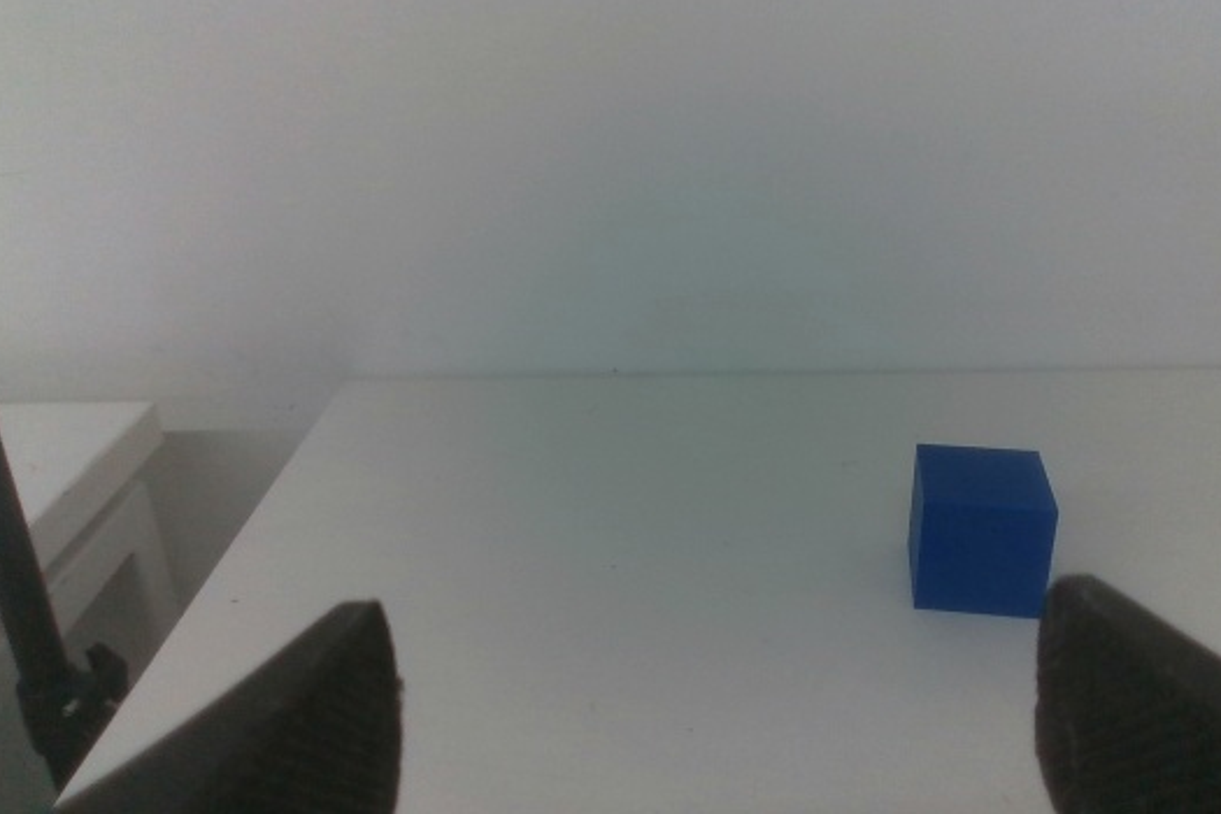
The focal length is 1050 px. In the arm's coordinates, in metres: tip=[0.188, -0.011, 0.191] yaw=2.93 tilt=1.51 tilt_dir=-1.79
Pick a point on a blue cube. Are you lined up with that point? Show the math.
Blue cube: pixel (982, 529)
Going straight down, the gripper lands: below the picture
Gap right in the picture ≈ 0.111 m
Gap up in the picture ≈ 0.255 m
Picture right, in the arm's axes = (cos(yaw), sin(yaw)) = (cos(2.93), sin(2.93)) = (-0.978, 0.210)
Picture up, in the arm's axes = (-sin(yaw), cos(yaw)) = (-0.210, -0.978)
Move = gap right × picture right + gap up × picture up = 0.111 × (-0.978, 0.210) + 0.255 × (-0.210, -0.978) = (-0.162, -0.226) m
Goal = tip + move = (0.188, -0.011) + (-0.162, -0.226) = (0.026, -0.237) m
Distance to move = √((-0.162)² + (-0.226)²) = 0.278 m
Lined up (within 0.02 m)? 0.278 ≥ 0.02, so no
